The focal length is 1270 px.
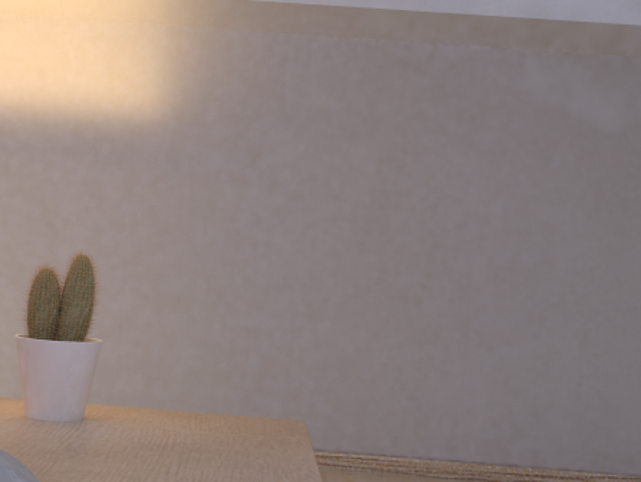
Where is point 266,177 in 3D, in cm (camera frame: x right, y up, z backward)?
(-16, 18, -369)

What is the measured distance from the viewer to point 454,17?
12.0 feet

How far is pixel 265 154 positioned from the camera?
3.69 meters

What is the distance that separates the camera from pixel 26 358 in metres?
2.01

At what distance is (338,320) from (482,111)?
0.72 metres

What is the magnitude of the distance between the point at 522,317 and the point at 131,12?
55.8 inches

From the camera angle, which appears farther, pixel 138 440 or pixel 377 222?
pixel 377 222

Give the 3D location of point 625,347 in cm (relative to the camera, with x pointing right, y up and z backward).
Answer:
(87, -31, -374)

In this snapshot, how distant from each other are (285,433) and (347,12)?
6.01 ft

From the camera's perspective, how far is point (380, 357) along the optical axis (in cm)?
370

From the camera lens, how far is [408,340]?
12.2 feet

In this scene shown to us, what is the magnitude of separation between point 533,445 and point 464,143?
89 centimetres

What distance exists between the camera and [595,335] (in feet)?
12.3

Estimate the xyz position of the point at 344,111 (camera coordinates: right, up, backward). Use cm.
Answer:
(6, 37, -371)

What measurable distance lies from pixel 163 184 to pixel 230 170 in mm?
199

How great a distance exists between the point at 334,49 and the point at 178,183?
0.58 meters

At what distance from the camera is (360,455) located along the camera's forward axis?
3681 millimetres

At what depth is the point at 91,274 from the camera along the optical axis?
2.07 m

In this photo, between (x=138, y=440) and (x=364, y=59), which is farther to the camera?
(x=364, y=59)

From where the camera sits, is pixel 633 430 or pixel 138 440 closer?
pixel 138 440

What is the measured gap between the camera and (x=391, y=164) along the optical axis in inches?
146
